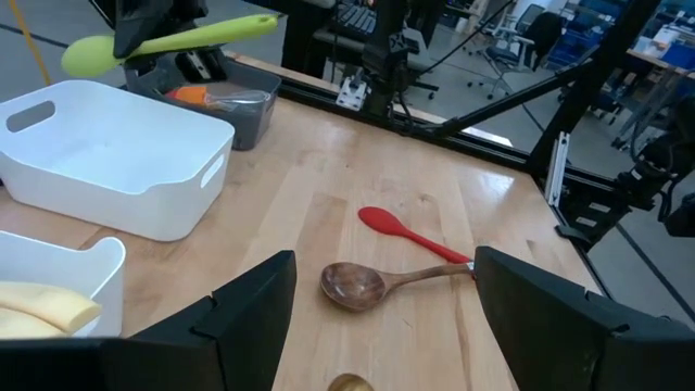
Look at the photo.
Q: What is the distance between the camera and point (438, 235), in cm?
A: 48.3 centimeters
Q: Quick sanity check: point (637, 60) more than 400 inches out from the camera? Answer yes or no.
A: no
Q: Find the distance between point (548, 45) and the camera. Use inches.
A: 161.0 inches
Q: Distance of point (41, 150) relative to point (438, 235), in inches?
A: 18.7 inches
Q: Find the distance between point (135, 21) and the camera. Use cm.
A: 28.9 centimeters
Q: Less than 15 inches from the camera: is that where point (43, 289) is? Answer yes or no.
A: yes
